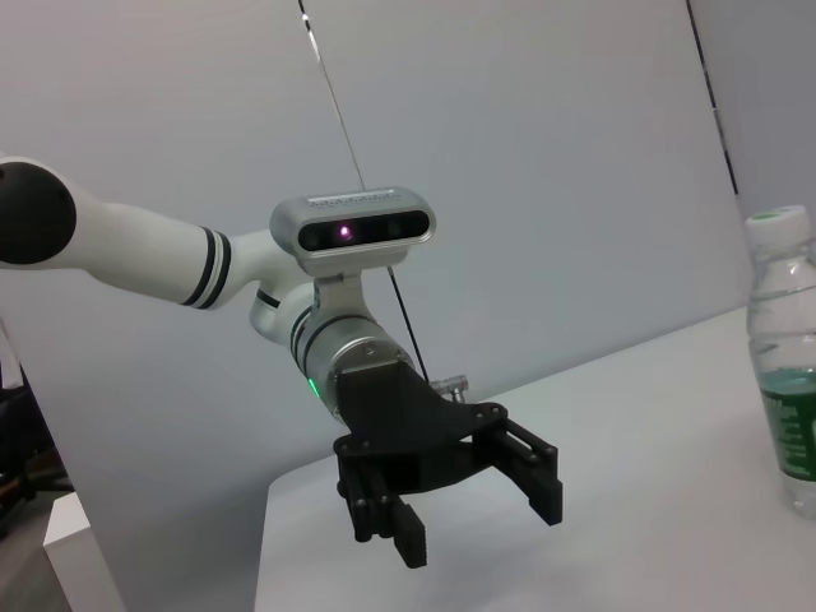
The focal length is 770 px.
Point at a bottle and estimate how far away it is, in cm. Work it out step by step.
Pixel: (780, 236)
Opposite edges: (780, 208), (784, 481)
Span in the image = sqrt((784 - 780)**2 + (481 - 208)**2) = 273 px
Real span ~ 15.9 cm
Distance = focal length * real span / span in the image = 770 * 15.9 / 273 = 44.8 cm
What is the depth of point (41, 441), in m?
2.53
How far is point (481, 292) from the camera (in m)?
0.89
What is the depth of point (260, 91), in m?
0.82
